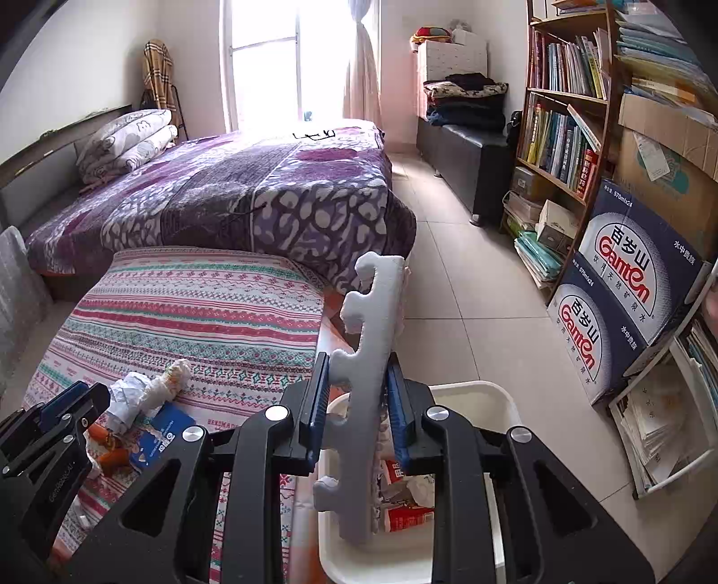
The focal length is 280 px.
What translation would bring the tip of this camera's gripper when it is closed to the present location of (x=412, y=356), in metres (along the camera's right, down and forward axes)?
(0.128, 0.115, 0.523)

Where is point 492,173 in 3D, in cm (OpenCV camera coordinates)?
(55.0, -49.6, 97.1)

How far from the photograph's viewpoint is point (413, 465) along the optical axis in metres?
0.064

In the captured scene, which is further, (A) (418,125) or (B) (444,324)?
(A) (418,125)

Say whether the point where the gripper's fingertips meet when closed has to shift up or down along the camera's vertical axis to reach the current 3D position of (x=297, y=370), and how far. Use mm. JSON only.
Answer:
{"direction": "down", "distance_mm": 54}

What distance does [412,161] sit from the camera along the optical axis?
2.005 m

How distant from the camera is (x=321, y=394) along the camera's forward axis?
0.092m

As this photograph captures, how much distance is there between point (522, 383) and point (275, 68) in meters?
2.840

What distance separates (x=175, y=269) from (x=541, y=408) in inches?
34.21

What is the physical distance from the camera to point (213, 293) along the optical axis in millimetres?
414

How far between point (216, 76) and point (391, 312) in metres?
2.930

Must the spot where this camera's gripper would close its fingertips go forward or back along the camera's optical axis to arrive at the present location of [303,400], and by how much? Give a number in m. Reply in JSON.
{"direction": "back", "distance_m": 0.042}

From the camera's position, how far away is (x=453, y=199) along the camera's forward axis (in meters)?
1.400

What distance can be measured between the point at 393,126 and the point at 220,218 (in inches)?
84.44

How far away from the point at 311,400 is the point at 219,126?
292.4 centimetres

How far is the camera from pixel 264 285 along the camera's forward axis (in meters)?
0.445

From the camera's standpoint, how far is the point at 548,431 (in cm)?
46.9

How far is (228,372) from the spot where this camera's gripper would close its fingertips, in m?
0.251

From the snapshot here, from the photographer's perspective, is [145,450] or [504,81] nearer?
[145,450]

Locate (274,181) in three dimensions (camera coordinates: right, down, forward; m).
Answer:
(-0.194, -0.257, 0.578)

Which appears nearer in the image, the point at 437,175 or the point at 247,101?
the point at 437,175

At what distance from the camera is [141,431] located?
230mm

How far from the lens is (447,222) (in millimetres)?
1196

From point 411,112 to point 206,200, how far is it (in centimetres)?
217.9

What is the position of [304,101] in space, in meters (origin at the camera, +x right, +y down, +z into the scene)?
(-0.504, -1.756, 2.062)

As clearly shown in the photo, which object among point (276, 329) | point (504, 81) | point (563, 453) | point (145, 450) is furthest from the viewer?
point (504, 81)

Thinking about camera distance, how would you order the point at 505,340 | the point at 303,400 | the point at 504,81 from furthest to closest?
1. the point at 504,81
2. the point at 505,340
3. the point at 303,400
